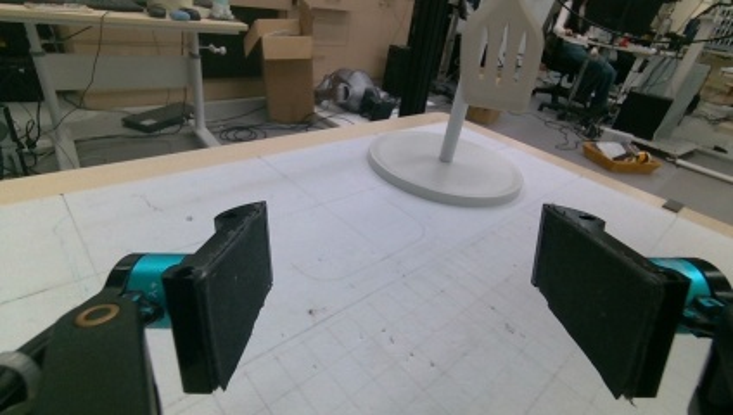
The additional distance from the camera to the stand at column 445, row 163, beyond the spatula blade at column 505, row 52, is 114 millimeters.
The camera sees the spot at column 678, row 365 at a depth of 269 millimeters.
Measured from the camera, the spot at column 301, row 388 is 216 millimeters away.
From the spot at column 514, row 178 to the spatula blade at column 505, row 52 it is 169 millimeters.
